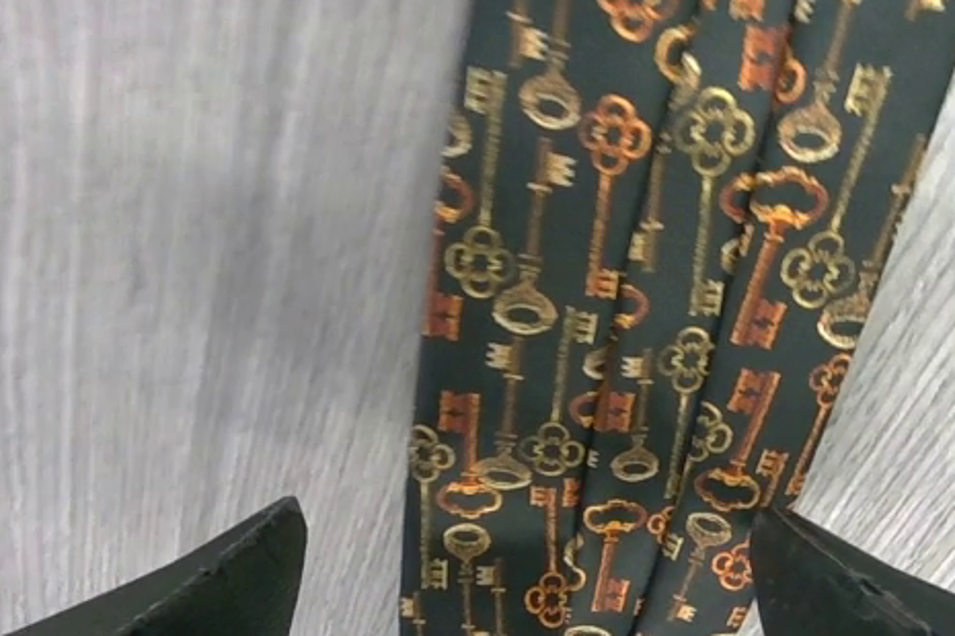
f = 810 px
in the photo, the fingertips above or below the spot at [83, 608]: above
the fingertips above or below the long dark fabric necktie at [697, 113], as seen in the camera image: below
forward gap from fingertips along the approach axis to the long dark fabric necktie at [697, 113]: 3 centimeters
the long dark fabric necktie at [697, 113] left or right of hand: right
